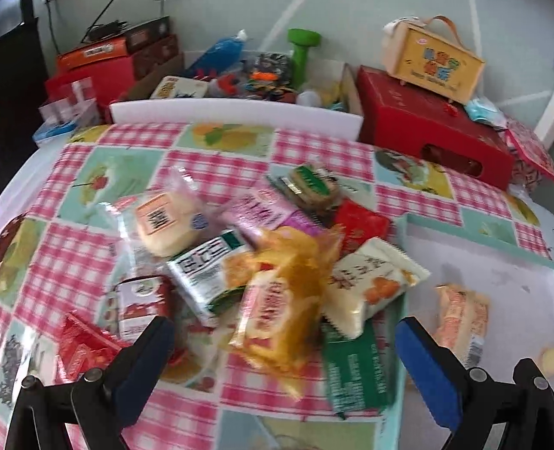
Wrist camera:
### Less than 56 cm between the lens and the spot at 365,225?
yes

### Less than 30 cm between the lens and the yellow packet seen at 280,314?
yes

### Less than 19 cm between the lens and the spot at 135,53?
no

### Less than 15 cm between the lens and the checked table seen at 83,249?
no

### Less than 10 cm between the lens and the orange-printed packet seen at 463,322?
no

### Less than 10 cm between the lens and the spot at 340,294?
no

